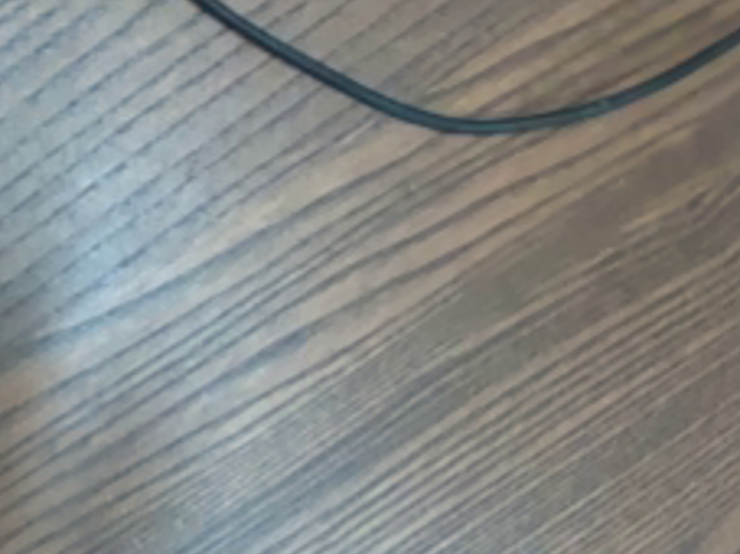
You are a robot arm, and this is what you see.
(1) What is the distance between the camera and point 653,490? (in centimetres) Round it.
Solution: roughly 35 cm
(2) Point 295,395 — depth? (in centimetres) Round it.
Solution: roughly 31 cm
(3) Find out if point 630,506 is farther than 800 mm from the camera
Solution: no
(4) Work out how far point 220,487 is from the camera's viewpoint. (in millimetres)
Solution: roughly 298 mm
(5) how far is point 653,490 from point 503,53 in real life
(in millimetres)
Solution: roughly 143 mm
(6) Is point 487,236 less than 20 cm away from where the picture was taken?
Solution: no
